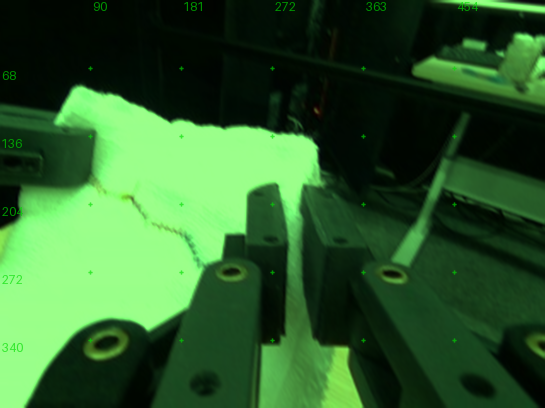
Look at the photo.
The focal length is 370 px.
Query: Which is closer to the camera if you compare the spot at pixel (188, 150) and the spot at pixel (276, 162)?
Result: In the comparison between the spot at pixel (188, 150) and the spot at pixel (276, 162), the closer to the camera is the spot at pixel (276, 162).
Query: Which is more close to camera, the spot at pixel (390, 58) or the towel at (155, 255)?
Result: Between the spot at pixel (390, 58) and the towel at (155, 255), the one more in the foreground is the towel at (155, 255).
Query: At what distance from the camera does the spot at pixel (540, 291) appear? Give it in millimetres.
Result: Looking through the camera, the spot at pixel (540, 291) is about 1388 millimeters away.
